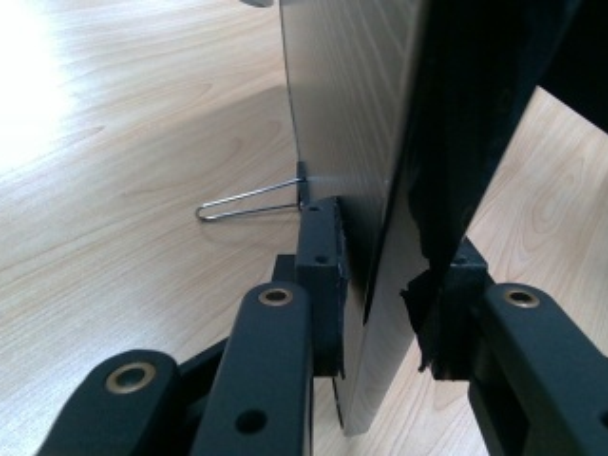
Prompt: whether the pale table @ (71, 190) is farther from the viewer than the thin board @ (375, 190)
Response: Yes

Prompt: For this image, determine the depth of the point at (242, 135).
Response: The camera is 32.2 centimeters from the point at (242, 135).

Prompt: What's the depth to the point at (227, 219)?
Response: Maybe 27.3 centimeters.

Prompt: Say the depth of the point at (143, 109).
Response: The point at (143, 109) sits about 31.1 centimeters away.

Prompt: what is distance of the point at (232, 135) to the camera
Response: 31.9 centimeters.

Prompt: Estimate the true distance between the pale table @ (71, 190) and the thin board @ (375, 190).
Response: Just about 24.0 centimeters.

